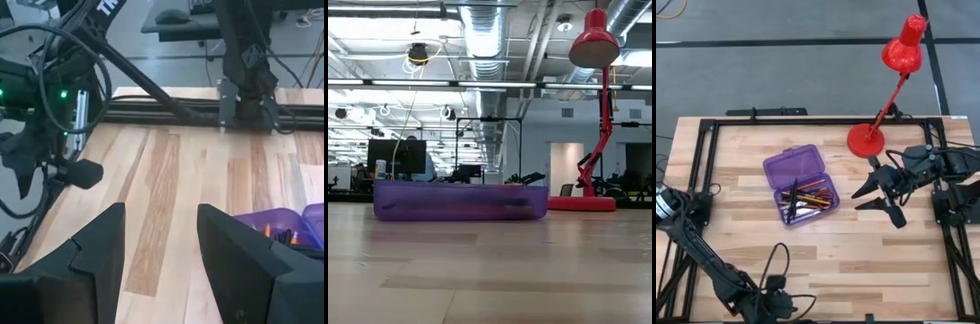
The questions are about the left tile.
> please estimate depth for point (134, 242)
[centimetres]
47.5cm.
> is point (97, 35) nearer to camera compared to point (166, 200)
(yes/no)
Yes.
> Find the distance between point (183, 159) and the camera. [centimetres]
61.5cm.
